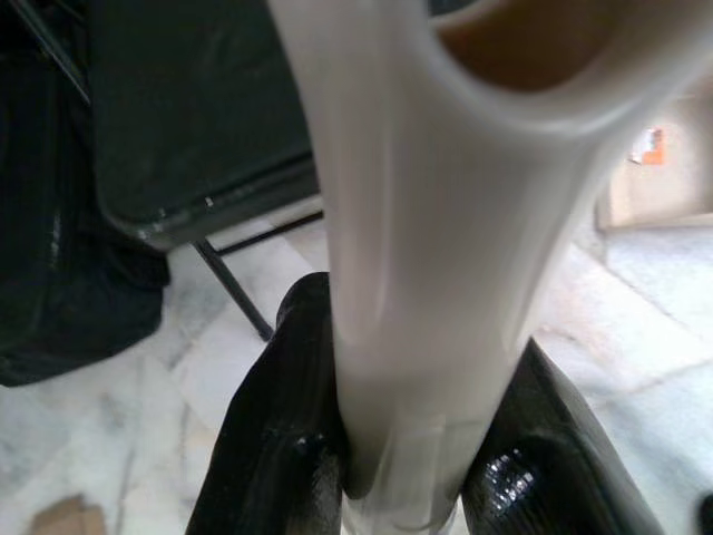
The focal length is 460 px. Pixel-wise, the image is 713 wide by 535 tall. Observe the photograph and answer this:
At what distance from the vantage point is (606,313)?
2.213ft

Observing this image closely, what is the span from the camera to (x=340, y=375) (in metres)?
0.061

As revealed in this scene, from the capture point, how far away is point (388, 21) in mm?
42

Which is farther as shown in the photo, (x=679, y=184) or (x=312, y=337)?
(x=679, y=184)

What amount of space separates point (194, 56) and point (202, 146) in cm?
10.6

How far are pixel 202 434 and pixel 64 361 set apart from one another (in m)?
0.306

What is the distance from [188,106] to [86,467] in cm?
70.6

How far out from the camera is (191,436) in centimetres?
76.1

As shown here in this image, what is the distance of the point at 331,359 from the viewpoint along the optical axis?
2.56 inches

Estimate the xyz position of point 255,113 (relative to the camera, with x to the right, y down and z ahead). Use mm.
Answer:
(-92, -138, 385)

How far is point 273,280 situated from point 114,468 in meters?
0.429

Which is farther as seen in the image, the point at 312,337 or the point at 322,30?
the point at 312,337

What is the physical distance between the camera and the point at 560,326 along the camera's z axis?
68.1 cm

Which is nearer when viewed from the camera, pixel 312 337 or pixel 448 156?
pixel 448 156

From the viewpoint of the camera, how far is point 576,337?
0.674 metres

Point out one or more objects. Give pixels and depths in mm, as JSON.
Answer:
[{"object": "thick white handle", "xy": [423, 246], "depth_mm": 49}]

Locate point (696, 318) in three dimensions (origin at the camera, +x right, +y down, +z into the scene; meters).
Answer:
(0.493, 0.068, 0.650)

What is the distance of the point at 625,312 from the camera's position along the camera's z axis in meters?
0.670
